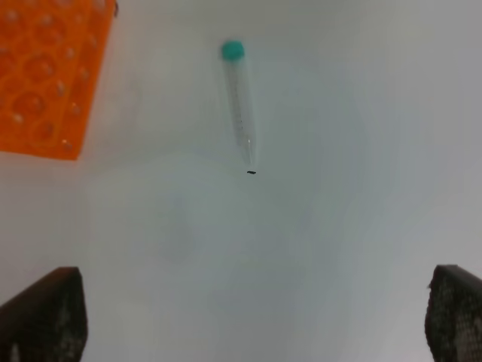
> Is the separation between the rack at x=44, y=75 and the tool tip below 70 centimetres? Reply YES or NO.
YES
